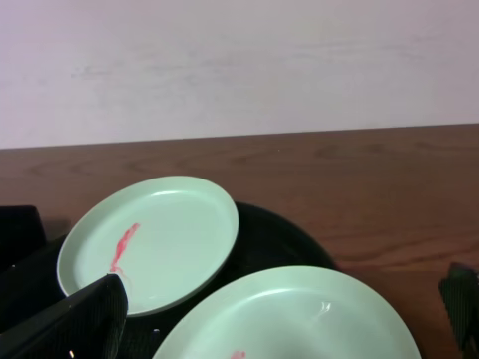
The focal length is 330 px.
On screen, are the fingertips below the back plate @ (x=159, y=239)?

Yes.

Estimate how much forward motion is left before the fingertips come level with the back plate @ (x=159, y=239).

224 millimeters.

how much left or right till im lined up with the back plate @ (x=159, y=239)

Left 130 millimeters.

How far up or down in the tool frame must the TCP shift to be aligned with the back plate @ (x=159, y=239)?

Down 139 millimeters.

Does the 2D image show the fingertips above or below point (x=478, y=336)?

Above.

